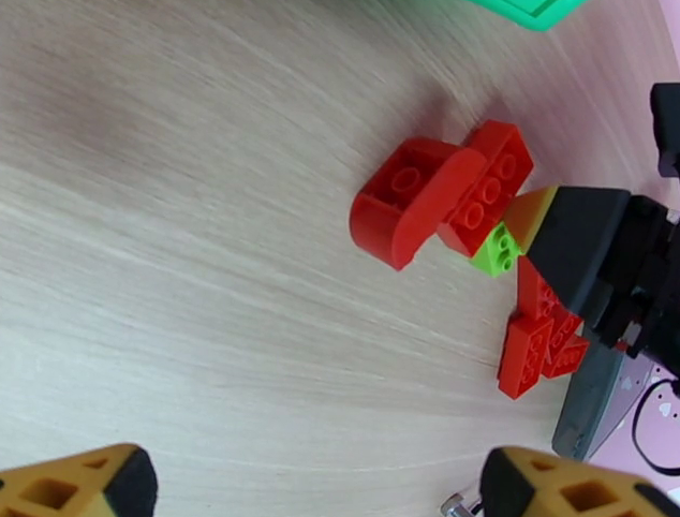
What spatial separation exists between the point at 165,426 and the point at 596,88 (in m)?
0.357

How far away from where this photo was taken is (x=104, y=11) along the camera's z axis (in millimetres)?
115

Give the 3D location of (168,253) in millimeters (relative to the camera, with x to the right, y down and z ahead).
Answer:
(-63, -2, 160)

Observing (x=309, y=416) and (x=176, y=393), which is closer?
(x=176, y=393)

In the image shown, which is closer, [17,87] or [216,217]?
[17,87]

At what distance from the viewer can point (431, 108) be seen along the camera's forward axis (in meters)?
0.202

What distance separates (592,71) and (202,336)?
0.312m

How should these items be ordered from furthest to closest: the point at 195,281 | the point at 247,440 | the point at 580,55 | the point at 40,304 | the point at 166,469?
1. the point at 580,55
2. the point at 247,440
3. the point at 166,469
4. the point at 195,281
5. the point at 40,304

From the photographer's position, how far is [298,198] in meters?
0.182

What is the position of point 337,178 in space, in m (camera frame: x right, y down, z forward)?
(-0.001, -0.033, 0.188)

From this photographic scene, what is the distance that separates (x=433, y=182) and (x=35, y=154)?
0.486 feet

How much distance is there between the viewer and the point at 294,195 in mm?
180

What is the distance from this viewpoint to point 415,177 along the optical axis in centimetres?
18.7

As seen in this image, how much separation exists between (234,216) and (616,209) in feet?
0.526

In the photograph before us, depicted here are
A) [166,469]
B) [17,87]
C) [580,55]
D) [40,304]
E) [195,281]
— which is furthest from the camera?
[580,55]

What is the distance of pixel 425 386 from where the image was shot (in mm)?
279

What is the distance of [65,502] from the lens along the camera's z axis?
6.4 centimetres

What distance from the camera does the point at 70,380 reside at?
15.3 cm

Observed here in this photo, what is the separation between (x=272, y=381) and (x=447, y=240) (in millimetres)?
108

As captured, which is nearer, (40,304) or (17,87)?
(17,87)

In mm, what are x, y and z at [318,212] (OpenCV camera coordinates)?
(-9, -19, 189)

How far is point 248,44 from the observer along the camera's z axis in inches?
5.78

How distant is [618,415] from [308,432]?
0.462 m
